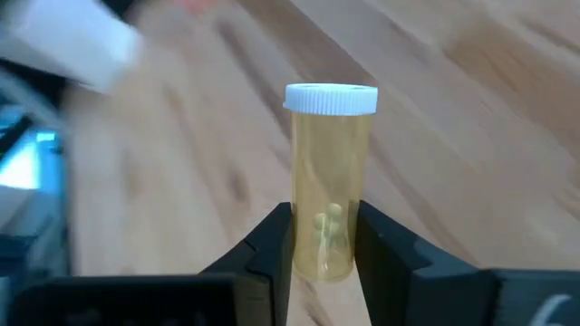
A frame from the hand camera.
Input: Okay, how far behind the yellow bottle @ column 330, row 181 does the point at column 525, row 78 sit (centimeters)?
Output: 9.7 centimeters.
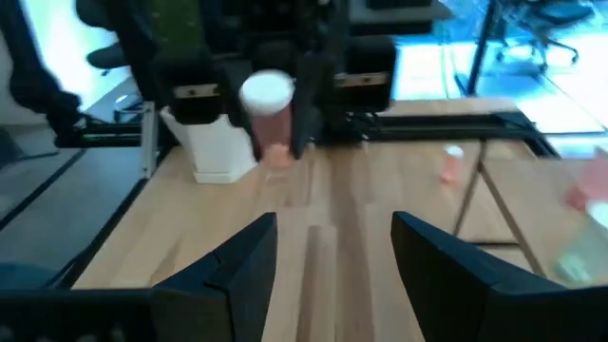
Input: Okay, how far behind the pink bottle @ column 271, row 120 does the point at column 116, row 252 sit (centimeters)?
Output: 28.8 centimeters.
